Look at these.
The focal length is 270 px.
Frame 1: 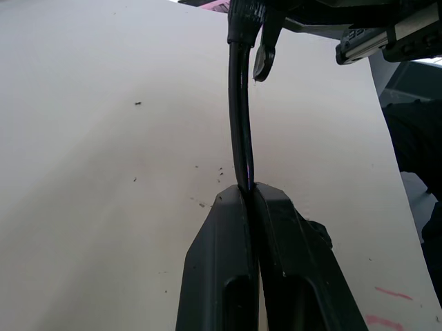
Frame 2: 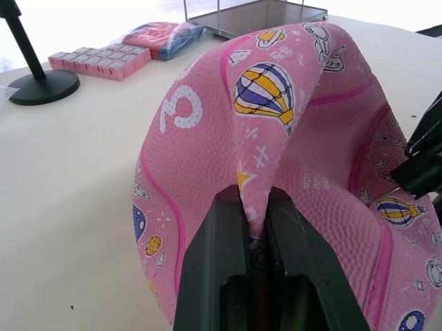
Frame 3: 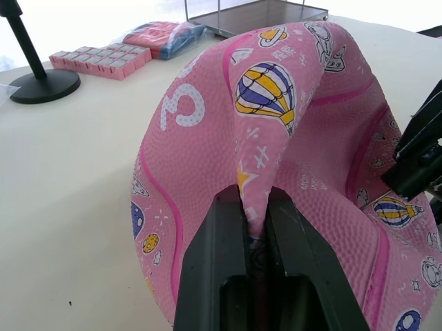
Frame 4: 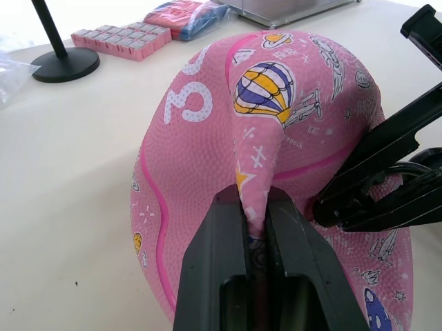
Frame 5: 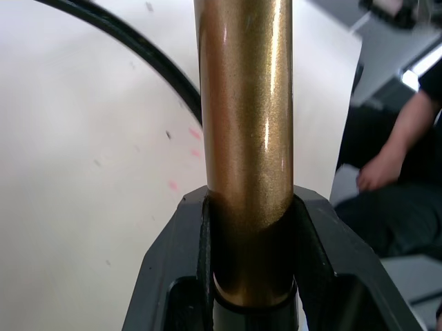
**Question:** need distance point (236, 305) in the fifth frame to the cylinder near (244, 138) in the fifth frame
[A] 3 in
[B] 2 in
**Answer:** [B] 2 in

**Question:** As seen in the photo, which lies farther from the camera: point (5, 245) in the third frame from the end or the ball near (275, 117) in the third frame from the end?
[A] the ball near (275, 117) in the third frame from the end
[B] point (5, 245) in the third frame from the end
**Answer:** [B] point (5, 245) in the third frame from the end

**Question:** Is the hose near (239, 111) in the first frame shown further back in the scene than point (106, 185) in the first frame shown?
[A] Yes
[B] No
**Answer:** [B] No

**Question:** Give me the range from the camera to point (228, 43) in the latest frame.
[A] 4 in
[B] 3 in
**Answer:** [B] 3 in

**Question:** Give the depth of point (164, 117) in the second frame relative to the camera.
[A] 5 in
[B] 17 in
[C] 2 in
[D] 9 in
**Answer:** [A] 5 in

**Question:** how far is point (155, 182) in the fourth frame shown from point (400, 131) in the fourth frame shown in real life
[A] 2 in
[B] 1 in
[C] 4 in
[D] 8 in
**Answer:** [C] 4 in

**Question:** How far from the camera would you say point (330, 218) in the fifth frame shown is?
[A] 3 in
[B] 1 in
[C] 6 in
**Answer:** [A] 3 in

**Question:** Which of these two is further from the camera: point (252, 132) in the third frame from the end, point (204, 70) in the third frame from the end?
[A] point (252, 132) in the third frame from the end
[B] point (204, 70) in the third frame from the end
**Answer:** [B] point (204, 70) in the third frame from the end

